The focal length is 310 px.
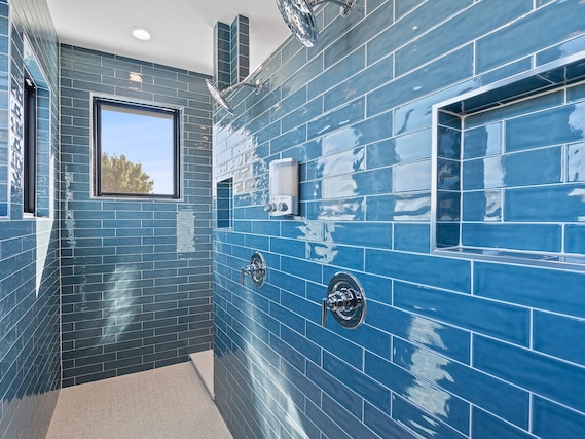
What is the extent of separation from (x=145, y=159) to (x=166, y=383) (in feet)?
6.06

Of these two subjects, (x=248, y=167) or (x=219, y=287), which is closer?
(x=248, y=167)

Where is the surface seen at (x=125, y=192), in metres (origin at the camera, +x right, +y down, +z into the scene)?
(-1.40, -0.22, 2.56)

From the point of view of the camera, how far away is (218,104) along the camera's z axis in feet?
6.73

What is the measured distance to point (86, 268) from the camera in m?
2.39

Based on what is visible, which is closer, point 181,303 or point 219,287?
point 219,287

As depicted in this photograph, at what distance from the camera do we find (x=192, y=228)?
9.07ft

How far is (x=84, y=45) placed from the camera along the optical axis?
2.27 meters

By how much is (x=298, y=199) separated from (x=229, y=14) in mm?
1390

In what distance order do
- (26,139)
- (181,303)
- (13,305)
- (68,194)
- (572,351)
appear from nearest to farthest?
(572,351), (13,305), (26,139), (68,194), (181,303)

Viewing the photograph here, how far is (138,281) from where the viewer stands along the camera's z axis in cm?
256

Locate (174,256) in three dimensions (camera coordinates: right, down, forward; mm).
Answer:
(-1041, 325, 2694)

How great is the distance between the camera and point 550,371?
0.57m

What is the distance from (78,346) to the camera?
2.38 m

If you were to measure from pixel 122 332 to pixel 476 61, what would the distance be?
2868 mm

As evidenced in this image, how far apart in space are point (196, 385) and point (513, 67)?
2698 millimetres

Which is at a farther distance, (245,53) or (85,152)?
(85,152)

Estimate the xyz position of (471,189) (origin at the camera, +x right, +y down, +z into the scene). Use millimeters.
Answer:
(406, -68, 734)

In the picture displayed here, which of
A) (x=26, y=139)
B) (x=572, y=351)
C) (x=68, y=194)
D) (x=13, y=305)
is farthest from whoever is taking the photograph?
(x=68, y=194)

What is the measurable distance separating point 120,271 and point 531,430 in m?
2.65

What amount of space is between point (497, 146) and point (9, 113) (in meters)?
1.60

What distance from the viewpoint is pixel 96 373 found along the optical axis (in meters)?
2.43

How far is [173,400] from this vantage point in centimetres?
225
